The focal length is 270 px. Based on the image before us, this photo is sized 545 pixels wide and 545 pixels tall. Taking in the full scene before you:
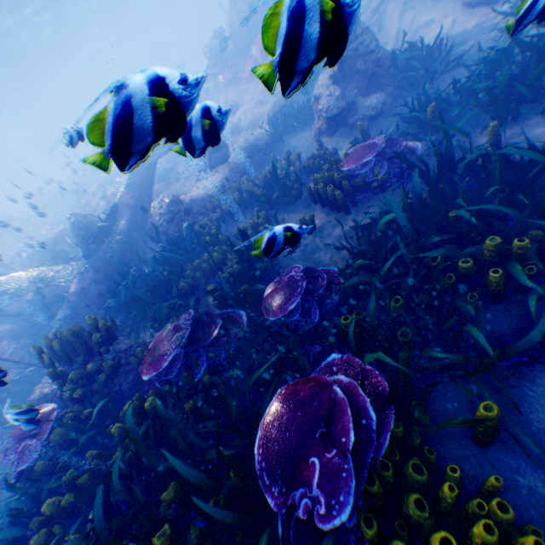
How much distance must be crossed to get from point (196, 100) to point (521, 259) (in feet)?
11.9

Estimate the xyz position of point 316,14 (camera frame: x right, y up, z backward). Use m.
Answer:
(0.24, 1.43, -1.51)

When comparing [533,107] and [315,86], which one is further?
[315,86]

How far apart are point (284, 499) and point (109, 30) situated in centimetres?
6057

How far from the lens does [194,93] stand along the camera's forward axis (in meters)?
1.66

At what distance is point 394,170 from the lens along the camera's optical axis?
18.4ft

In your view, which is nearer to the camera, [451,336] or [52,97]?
[451,336]

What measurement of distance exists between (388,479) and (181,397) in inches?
110

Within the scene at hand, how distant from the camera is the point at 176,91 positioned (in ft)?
5.35

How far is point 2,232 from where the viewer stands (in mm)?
26969

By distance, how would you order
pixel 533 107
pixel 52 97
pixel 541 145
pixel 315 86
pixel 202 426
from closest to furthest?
pixel 202 426 < pixel 541 145 < pixel 533 107 < pixel 315 86 < pixel 52 97

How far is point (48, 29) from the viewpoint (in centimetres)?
2722

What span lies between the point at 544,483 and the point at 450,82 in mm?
8418

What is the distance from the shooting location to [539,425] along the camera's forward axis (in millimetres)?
2510

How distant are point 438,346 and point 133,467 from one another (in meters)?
3.75

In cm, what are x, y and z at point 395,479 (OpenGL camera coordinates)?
(103, -172, -227)

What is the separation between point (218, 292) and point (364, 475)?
3951mm

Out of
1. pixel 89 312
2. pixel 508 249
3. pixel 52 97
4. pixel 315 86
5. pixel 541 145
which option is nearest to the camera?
pixel 508 249

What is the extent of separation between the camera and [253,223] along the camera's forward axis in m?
6.69

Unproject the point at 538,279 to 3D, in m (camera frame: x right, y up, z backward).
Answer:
(3.17, -0.09, -3.24)

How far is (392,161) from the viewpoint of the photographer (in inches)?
229

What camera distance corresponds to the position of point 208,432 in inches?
128

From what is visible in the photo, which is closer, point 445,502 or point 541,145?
point 445,502
